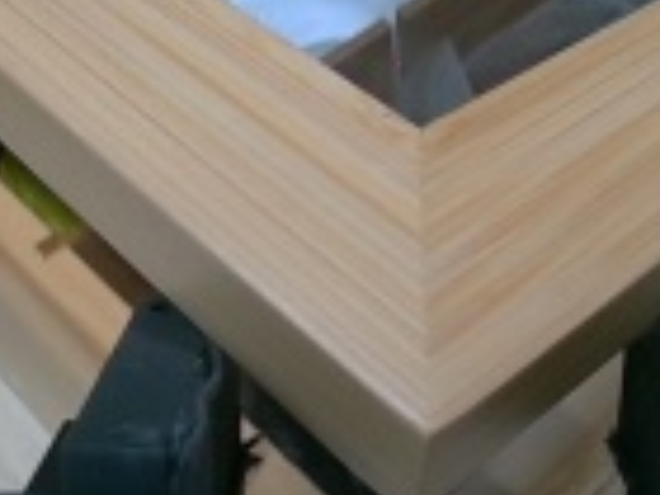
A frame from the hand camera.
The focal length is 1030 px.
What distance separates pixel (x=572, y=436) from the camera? That's 0.106 metres.
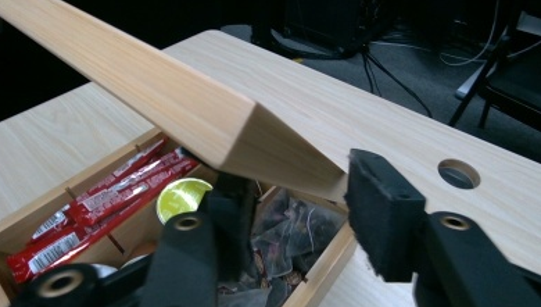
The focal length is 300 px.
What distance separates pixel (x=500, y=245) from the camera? That's 0.306 metres.
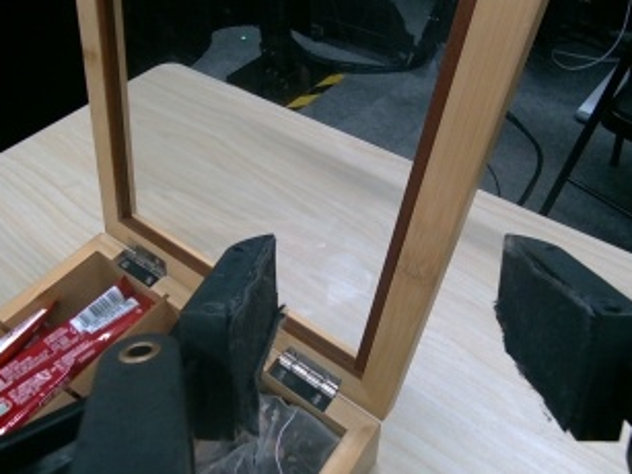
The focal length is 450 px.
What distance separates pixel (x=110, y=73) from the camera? That's 0.254 metres.
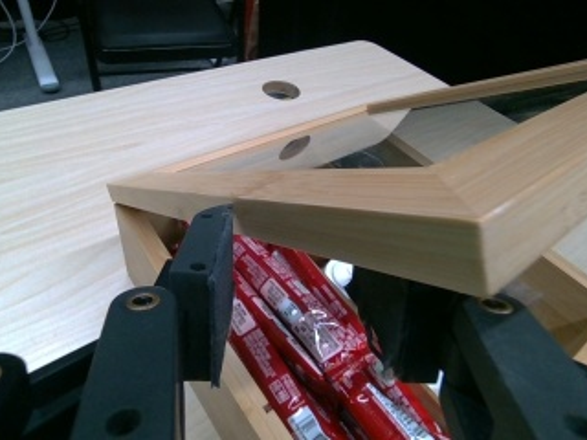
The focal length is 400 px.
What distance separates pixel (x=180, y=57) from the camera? That's 1.083 metres.
